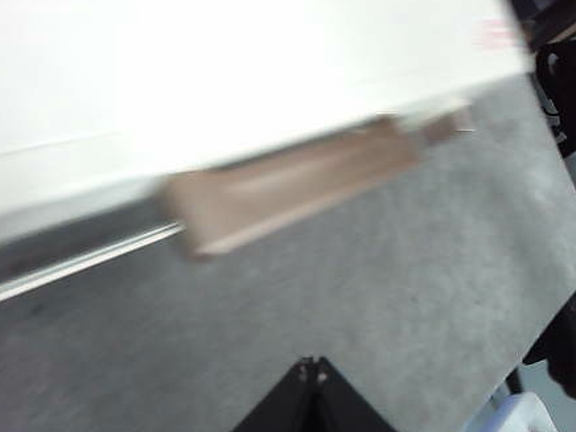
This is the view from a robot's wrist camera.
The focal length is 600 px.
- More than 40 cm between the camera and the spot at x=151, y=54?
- no
